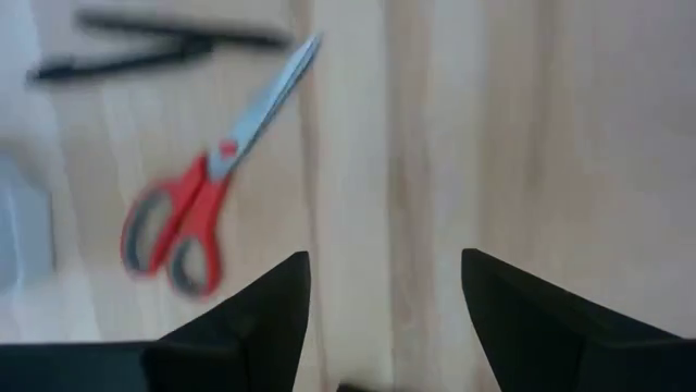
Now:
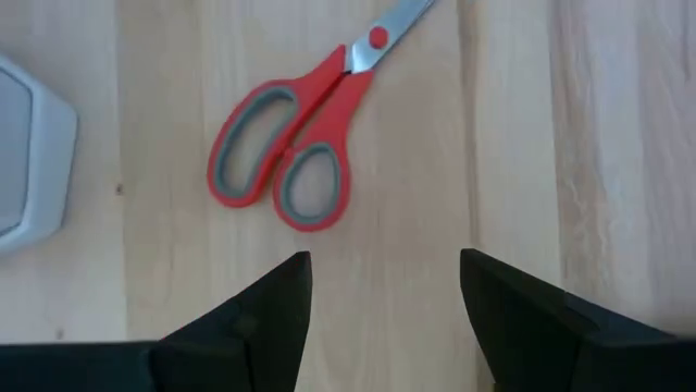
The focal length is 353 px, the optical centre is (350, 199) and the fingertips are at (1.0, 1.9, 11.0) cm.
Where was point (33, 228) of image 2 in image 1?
[25, 281]
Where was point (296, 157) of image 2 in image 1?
[179, 244]
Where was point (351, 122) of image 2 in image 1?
[219, 218]
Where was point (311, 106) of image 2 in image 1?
[181, 208]
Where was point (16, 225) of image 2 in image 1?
[14, 280]
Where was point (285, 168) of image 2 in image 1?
[173, 252]
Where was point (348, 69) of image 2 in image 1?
[208, 176]
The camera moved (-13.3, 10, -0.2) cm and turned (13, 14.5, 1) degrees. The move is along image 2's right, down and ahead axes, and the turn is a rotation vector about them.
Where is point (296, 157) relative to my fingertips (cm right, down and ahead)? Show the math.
Same point in image 1: (179, 244)
Lens distortion: small
Without the rotation = (179, 244) rotated by (-13, -14.5, -1) degrees = (34, 352)
Parallax in x = 34 - 296 = -262 px
Pixels from centre = 34 - 350 = -316 px
Depth = (focal length · move right - pixels from centre · move ahead) / parallax = (353 · (-13.3) - (-316) · (-0.2)) / (-262) = (-4694.9 - 63.2) / (-262) = -4758.1 / (-262) = 18.2 cm
Right of the camera = (x - centre x) · depth / focal length = (296 - 350) · 18.2 / 353 = -2.8 cm
Down from the camera = (y - centre y) · depth / focal length = (157 - 199) · 18.2 / 353 = -2.2 cm
Offset = (right, down, depth) - fingertips = (-2.8, -2.2, 18.2) - (1.0, 1.9, 11.0) = (-3.8, -4.1, 7.2) cm
Would the fingertips close on that exact spot? no
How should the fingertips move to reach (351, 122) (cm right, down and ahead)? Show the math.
Same point in image 1: (219, 218)
Lens distortion: small
Without the rotation = (219, 218) rotated by (-13, -14.5, -1) degrees = (96, 314)
Parallax in x = 96 - 351 = -255 px
Pixels from centre = 96 - 350 = -254 px
Depth = (focal length · move right - pixels from centre · move ahead) / parallax = (353 · (-13.3) - (-254) · (-0.2)) / (-255) = (-4694.9 - 50.8) / (-255) = -4745.7 / (-255) = 18.6 cm
Right of the camera = (x - centre x) · depth / focal length = (351 - 350) · 18.6 / 353 = 0.1 cm
Down from the camera = (y - centre y) · depth / focal length = (122 - 199) · 18.6 / 353 = -4.1 cm
Offset = (right, down, depth) - fingertips = (0.1, -4.1, 18.6) - (1.0, 1.9, 11.0) = (-0.9, -6.0, 7.6) cm
Would the fingertips close on that exact spot? no
